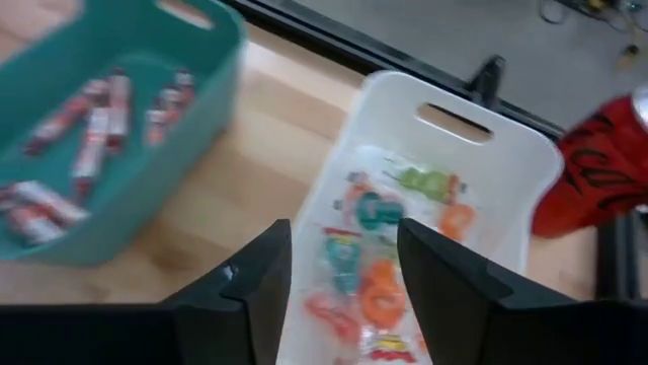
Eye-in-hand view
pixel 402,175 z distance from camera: 27.0 centimetres.
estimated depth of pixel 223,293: 6.0 centimetres.
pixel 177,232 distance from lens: 23.6 centimetres.
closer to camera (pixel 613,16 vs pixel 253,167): Pixel 253,167.
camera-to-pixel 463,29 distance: 177.1 centimetres.
